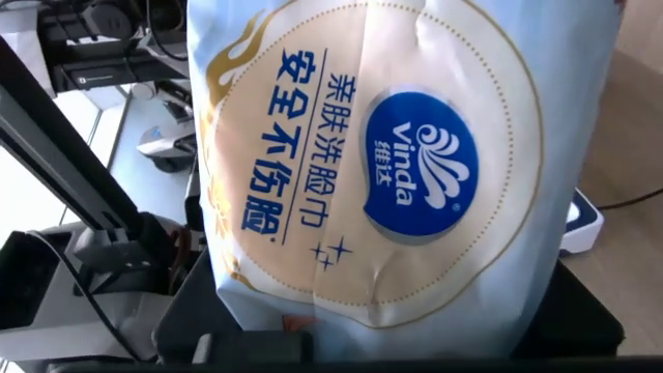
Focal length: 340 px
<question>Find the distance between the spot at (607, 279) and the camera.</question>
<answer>It's roughly 38.1 centimeters from the lens.</answer>
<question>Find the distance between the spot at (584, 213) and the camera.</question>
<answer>It's roughly 36.9 centimeters from the lens.</answer>
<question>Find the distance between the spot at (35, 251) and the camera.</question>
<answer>It's roughly 43.4 centimeters from the lens.</answer>
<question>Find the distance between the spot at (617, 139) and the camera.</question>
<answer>It's roughly 48.4 centimeters from the lens.</answer>
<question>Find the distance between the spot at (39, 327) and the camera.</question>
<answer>It's roughly 38.5 centimeters from the lens.</answer>
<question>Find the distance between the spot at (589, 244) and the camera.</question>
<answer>It's roughly 38.2 centimeters from the lens.</answer>
